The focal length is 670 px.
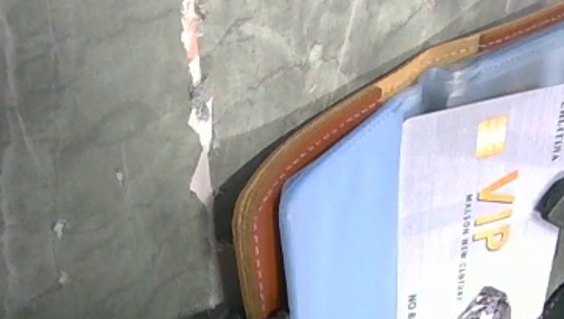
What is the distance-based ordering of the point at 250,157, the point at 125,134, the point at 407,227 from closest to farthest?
the point at 125,134 < the point at 250,157 < the point at 407,227

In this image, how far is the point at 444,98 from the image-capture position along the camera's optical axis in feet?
0.588

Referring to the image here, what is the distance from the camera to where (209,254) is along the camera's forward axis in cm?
13.7

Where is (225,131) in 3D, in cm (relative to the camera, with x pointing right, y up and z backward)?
(-1.1, 0.5, -13.1)

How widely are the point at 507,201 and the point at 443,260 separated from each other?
0.084ft

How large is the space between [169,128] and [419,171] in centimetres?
8.1

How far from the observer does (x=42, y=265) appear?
4.20 inches

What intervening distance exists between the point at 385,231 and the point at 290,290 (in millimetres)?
38

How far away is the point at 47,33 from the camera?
0.324 ft

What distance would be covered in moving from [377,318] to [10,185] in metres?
0.115

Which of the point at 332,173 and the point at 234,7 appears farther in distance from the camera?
the point at 332,173

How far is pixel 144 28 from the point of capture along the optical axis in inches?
4.38

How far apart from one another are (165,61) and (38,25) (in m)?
0.024

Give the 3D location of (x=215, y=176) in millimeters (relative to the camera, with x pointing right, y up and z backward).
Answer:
(-13, -4, -132)

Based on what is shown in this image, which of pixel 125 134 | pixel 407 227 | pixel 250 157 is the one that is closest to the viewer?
pixel 125 134

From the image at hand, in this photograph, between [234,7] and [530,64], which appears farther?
[530,64]

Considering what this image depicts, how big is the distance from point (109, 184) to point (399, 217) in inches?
3.53

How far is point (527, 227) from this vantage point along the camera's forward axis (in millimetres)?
205

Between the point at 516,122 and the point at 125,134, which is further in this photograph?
the point at 516,122

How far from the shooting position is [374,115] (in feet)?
0.522

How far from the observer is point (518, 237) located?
0.672 feet

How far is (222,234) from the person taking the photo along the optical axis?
0.453ft

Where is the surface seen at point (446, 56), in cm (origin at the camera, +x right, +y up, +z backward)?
(4.4, 2.7, -18.4)
